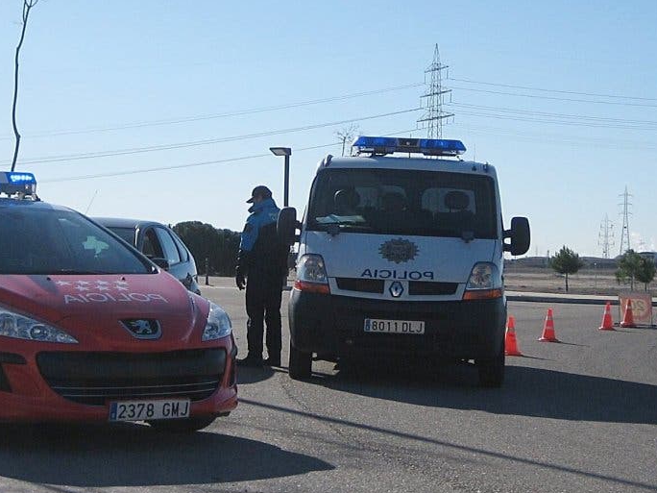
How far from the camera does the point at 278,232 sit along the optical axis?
1335 centimetres

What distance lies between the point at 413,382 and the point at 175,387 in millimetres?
5203

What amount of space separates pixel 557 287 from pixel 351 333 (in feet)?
188

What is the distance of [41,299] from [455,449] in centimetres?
281

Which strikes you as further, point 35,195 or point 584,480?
point 35,195

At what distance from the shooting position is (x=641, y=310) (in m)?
27.7

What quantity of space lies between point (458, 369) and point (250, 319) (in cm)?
250

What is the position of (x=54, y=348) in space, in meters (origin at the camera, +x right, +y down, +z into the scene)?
(-1.64, 0.61, 7.90)

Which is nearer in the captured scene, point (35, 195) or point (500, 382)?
point (35, 195)

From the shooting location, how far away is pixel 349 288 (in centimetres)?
1236

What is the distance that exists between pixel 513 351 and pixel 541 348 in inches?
59.8

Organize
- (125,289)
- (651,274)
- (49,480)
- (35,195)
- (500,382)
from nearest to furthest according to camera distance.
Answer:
(49,480)
(125,289)
(35,195)
(500,382)
(651,274)

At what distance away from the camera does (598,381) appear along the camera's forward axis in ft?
45.4

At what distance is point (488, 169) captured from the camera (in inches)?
520

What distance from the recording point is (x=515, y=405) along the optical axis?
37.1 ft

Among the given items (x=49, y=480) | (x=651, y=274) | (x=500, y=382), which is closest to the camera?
(x=49, y=480)

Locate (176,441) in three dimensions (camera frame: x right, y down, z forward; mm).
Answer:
(-995, 1274, 8652)

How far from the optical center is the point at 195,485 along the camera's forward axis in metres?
7.09

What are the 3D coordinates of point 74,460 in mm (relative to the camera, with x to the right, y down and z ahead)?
(-1502, 1266, 7841)

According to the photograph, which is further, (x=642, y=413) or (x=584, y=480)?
(x=642, y=413)

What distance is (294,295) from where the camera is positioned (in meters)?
12.7

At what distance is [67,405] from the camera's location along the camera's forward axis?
7904 mm

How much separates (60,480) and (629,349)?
1322 cm
